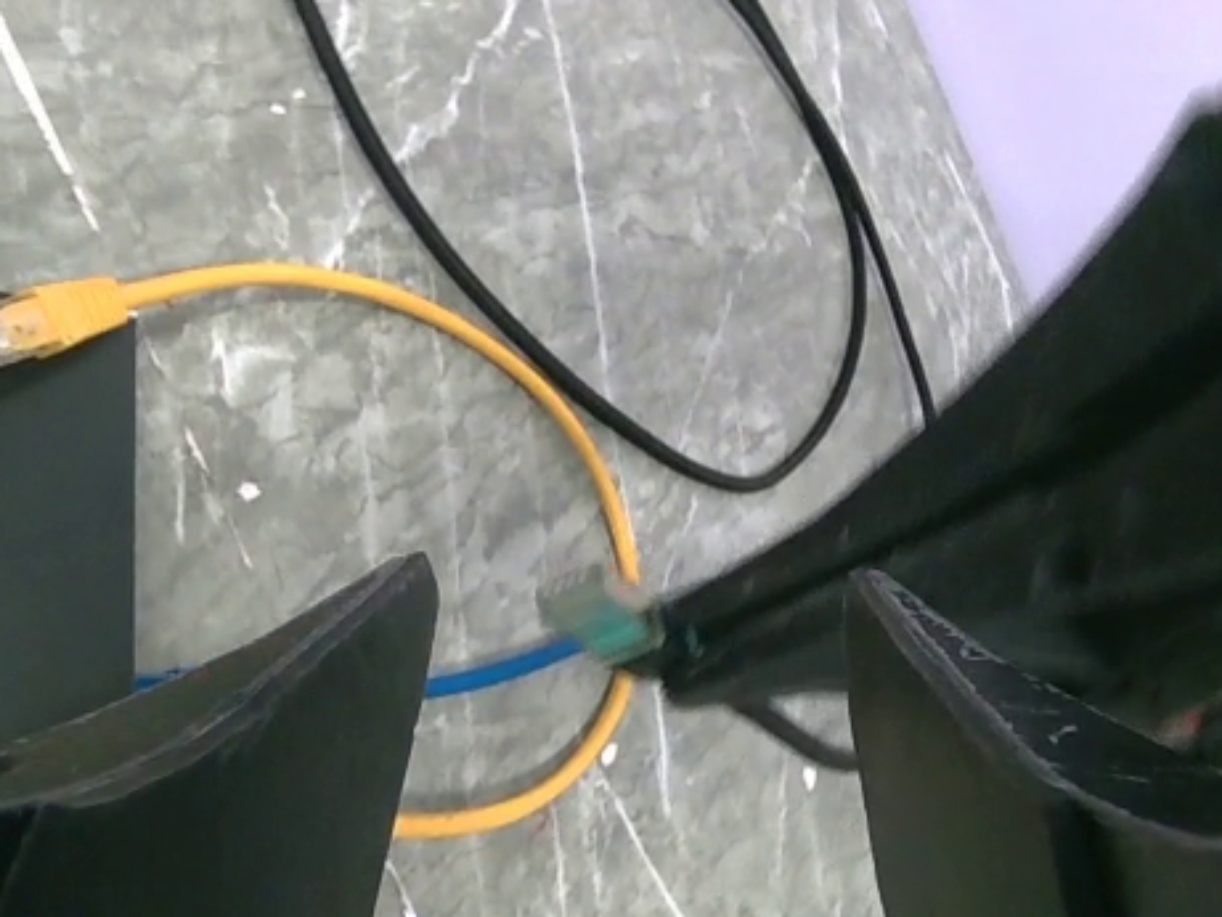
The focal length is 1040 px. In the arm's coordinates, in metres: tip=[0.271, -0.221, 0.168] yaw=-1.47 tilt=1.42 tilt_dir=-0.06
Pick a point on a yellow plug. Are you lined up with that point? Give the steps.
Yellow plug: pixel (46, 319)
Going straight down, the gripper lands at: (554, 615)
Offset right in the image ≈ -0.064 m
Offset up in the image ≈ 0.067 m
Image right, in the arm's axes = (cos(yaw), sin(yaw)) = (cos(-1.47), sin(-1.47)) = (0.101, -0.995)
Image up, in the arm's axes = (-sin(yaw), cos(yaw)) = (0.995, 0.101)
Move = offset right * image right + offset up * image up = -0.064 * (0.101, -0.995) + 0.067 * (0.995, 0.101) = (0.060, 0.070) m
Goal = tip + move = (0.271, -0.221) + (0.060, 0.070) = (0.331, -0.151) m
Distance to move = sqrt(0.060^2 + 0.070^2) = 0.092 m
Lined up (within 0.02 m)? 0.092 >= 0.02, so no
